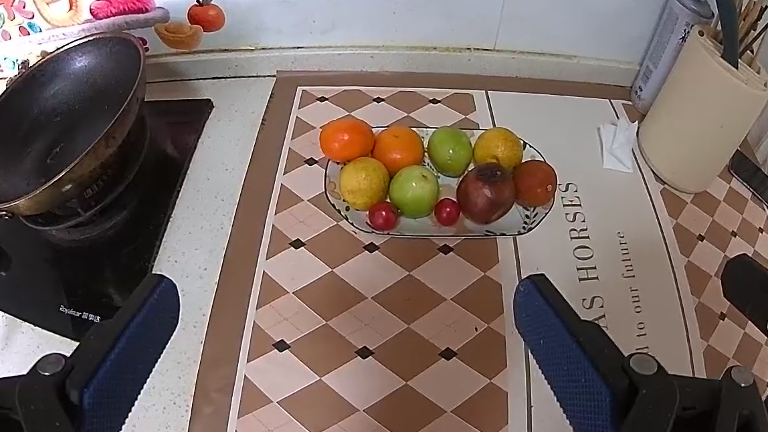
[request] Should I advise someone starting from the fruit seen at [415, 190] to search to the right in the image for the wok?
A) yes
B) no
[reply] B)
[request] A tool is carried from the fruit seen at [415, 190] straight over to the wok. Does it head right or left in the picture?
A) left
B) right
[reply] A)
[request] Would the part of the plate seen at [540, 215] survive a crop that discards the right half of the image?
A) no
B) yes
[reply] A)
